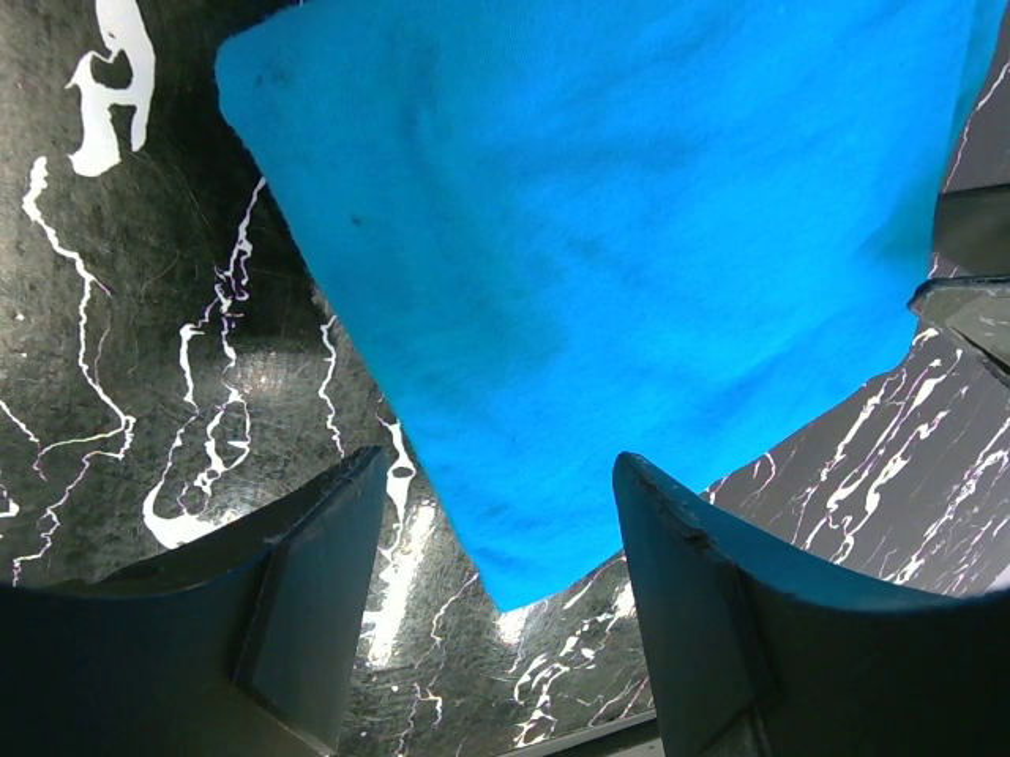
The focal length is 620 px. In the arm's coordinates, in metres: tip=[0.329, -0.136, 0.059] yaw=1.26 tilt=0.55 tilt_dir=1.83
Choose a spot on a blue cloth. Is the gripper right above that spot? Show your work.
Blue cloth: at (597, 229)
Spot straight below the gripper: (455, 407)
Gap right in the picture: about 0.039 m
Gap up in the picture: about 0.045 m
Picture right, in the arm's axes = (cos(yaw), sin(yaw)) = (cos(1.26), sin(1.26)) = (0.306, 0.952)
Picture up, in the arm's axes = (-sin(yaw), cos(yaw)) = (-0.952, 0.306)
Move = gap right * picture right + gap up * picture up = 0.039 * (0.306, 0.952) + 0.045 * (-0.952, 0.306) = (-0.031, 0.051) m
New position = tip + move = (0.329, -0.136) + (-0.031, 0.051) = (0.298, -0.085) m
Length of the move = sqrt((-0.031)^2 + 0.051^2) = 0.060 m
Lined up (within 0.02 m)? 0.060 >= 0.02, so no
